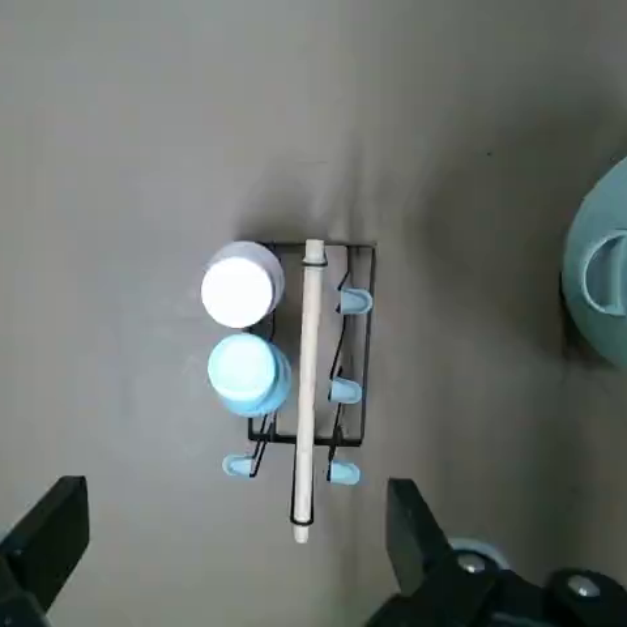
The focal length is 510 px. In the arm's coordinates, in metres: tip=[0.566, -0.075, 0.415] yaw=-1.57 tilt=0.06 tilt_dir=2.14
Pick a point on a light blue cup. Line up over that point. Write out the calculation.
Light blue cup: pixel (248, 371)
Where the gripper would land: (284, 307)
Error right in the picture ≈ -0.025 m
Error up in the picture ≈ -0.033 m
Picture right, in the arm's axes = (cos(yaw), sin(yaw)) = (cos(-1.57), sin(-1.57)) = (0.001, -1.000)
Picture up, in the arm's axes = (-sin(yaw), cos(yaw)) = (1.000, 0.001)
Move = error right * picture right + error up * picture up = -0.025 * (0.001, -1.000) + (-0.033) * (1.000, 0.001) = (-0.033, 0.025) m
New position = tip + move = (0.566, -0.075) + (-0.033, 0.025) = (0.533, -0.050) m
Distance to move = sqrt((-0.033)^2 + 0.025^2) = 0.041 m
Already lined up (within 0.02 m)? 0.041 >= 0.02, so no
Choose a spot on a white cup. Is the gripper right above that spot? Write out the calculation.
White cup: pixel (243, 286)
Where the gripper would land: (284, 307)
Error right in the picture ≈ -0.028 m
Error up in the picture ≈ 0.038 m
Picture right, in the arm's axes = (cos(yaw), sin(yaw)) = (cos(-1.57), sin(-1.57)) = (0.001, -1.000)
Picture up, in the arm's axes = (-sin(yaw), cos(yaw)) = (1.000, 0.001)
Move = error right * picture right + error up * picture up = -0.028 * (0.001, -1.000) + 0.038 * (1.000, 0.001) = (0.038, 0.028) m
New position = tip + move = (0.566, -0.075) + (0.038, 0.028) = (0.604, -0.047) m
Distance to move = sqrt(0.038^2 + 0.028^2) = 0.047 m
Lined up (within 0.02 m)? 0.047 >= 0.02, so no
